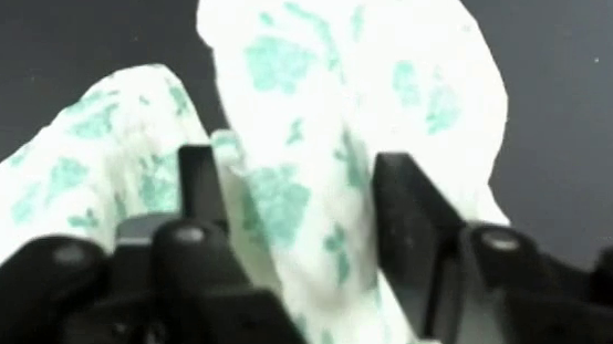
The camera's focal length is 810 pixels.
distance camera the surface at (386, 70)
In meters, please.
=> The distance from the camera to the surface at (386, 70) comes out to 0.179 m.
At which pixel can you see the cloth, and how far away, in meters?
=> (284, 71), 0.166 m
